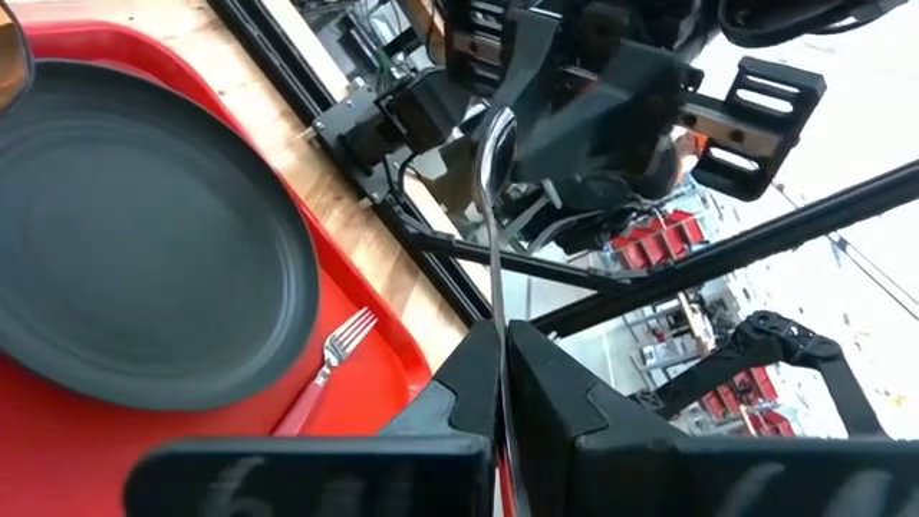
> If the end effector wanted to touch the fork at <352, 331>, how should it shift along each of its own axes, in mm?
122 mm left, 170 mm down, 321 mm forward.
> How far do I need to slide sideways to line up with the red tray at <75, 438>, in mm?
220 mm left.
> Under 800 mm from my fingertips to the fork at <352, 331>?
Yes.
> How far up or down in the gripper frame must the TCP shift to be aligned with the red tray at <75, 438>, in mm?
119 mm down.
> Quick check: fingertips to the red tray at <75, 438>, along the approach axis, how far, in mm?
104 mm.
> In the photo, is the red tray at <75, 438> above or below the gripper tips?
Below.
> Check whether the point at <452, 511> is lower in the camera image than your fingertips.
Yes.
